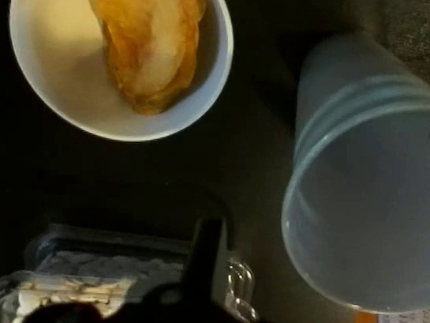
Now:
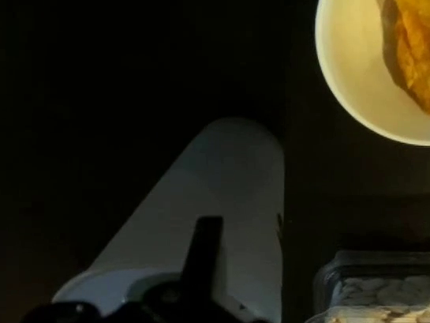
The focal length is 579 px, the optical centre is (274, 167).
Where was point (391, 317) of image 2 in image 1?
[84, 287]
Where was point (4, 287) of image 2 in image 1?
out of view
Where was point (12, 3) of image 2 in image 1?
out of view
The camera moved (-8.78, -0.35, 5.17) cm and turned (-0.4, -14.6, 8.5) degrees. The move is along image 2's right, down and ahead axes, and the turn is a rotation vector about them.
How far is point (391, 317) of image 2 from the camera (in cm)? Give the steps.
Match in image 1: (84, 287)
Lens distortion: small
With the camera's turn undone = (84, 287) rotated by (0.4, 14.6, -8.5) degrees = (256, 292)
Disparity in x = 256 - 391 = -135 px
Pixels from centre = 256 - 274 = -18 px
Depth = (focal length * move right - pixels from centre * move ahead) / disparity = (579 * (-8.78) - (-18) * 5.17) / (-135) = (-5083.62 - (-93.06)) / (-135) = -4990.56 / (-135) = 37.0 cm
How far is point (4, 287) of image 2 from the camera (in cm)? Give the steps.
Match in image 1: out of view, so can't triangulate
Estimated depth: about 46.5 cm
